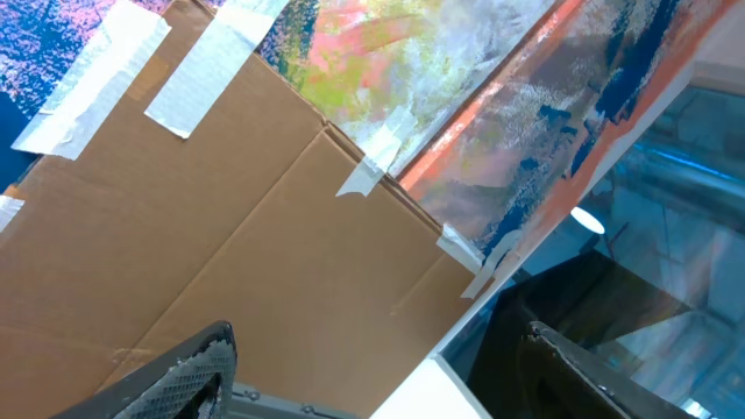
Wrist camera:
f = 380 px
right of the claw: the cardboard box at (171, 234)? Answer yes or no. no
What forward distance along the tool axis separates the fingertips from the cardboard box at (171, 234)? Estimated 32.9 cm.
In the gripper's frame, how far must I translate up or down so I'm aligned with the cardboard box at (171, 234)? It's 15.8 cm down.
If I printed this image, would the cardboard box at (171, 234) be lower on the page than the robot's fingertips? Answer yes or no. No.
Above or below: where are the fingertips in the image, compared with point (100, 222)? In the image, the fingertips are below point (100, 222).
